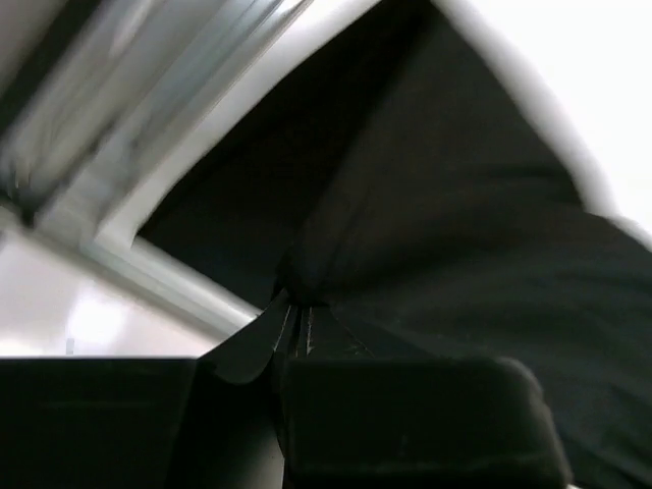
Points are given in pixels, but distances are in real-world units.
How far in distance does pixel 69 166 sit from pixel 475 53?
236 millimetres

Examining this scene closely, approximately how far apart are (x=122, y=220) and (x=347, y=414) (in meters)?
0.252

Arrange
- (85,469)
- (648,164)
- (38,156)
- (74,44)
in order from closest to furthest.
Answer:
(85,469) < (74,44) < (38,156) < (648,164)

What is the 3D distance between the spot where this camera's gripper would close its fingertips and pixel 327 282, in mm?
101

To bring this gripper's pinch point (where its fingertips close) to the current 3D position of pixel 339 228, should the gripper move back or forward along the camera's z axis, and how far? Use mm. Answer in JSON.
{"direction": "forward", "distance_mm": 96}

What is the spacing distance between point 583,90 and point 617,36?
2.9cm

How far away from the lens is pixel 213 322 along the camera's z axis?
0.305m

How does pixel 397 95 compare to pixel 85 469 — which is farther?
pixel 397 95

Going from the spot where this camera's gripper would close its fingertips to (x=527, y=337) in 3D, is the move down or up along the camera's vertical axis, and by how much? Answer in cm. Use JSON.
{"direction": "down", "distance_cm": 4.9}

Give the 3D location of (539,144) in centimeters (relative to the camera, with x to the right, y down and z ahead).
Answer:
(13.7, -6.4, 24.5)

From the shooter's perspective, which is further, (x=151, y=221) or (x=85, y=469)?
(x=151, y=221)

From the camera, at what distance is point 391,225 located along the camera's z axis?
9.83 inches

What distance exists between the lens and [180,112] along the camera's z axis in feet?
0.712

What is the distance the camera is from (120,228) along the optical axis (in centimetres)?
25.1

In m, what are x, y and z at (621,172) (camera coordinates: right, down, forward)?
(0.205, -0.051, 0.267)

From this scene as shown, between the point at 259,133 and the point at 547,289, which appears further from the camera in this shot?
the point at 547,289

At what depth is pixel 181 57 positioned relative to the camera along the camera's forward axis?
0.204 m

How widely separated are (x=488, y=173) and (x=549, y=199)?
55mm

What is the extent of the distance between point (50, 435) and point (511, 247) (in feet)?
0.943

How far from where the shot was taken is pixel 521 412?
3.1 centimetres

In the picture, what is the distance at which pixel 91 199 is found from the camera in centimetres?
24.2

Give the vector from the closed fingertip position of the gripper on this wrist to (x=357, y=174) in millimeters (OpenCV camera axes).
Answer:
(28, -60, 88)

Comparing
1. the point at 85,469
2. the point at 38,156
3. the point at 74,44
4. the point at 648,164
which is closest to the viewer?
the point at 85,469

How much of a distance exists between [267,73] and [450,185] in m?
0.127

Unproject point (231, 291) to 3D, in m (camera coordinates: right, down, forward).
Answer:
(-0.062, 0.031, 0.287)

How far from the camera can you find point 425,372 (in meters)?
0.033

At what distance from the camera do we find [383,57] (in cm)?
20.7
